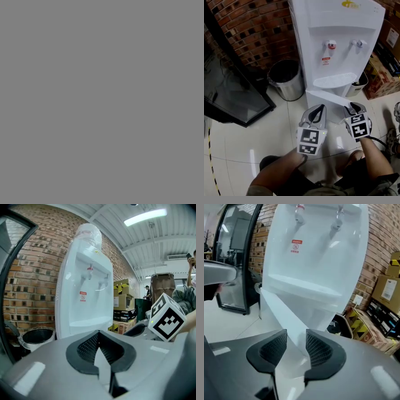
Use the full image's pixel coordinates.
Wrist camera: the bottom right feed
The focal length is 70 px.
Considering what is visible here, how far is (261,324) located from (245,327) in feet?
0.452

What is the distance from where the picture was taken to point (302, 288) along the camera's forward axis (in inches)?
6.81

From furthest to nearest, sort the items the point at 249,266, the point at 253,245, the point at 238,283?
1. the point at 249,266
2. the point at 253,245
3. the point at 238,283

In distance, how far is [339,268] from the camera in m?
0.171

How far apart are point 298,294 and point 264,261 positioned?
161mm

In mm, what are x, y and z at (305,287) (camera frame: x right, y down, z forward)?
(10, -36, 172)

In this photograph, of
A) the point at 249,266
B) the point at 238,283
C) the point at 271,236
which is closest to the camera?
the point at 271,236

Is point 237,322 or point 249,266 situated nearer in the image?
point 237,322

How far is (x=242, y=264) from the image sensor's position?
329mm

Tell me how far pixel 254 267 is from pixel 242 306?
1.607 ft

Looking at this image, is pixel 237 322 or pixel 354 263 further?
pixel 237 322

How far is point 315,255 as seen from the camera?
0.567 ft

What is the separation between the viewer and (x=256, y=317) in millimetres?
551

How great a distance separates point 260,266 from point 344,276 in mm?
807

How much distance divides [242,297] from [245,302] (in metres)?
0.045

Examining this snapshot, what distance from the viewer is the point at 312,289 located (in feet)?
0.568

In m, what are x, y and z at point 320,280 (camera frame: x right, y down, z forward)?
(0.059, -0.065, 0.201)

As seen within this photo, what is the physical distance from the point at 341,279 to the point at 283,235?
231 millimetres

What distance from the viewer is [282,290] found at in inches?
7.78

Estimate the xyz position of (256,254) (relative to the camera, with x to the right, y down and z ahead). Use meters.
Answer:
(-0.521, -0.545, 0.568)

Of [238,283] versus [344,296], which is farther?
[238,283]

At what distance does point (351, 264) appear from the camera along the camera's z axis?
0.489 ft

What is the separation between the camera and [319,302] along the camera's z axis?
197mm
